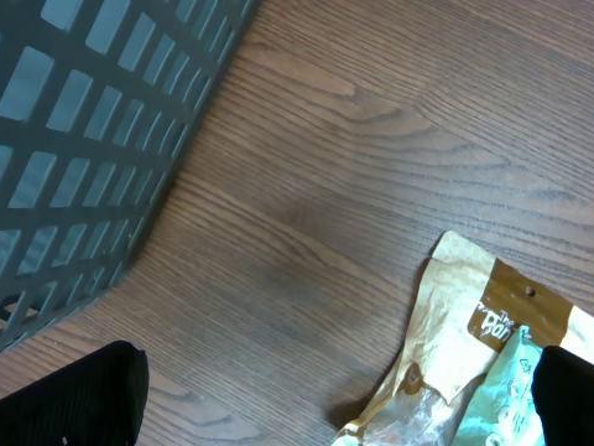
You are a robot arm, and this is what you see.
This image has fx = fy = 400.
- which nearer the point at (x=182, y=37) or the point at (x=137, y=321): The point at (x=182, y=37).
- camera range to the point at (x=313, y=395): 0.326 m.
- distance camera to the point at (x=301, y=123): 0.323 m.
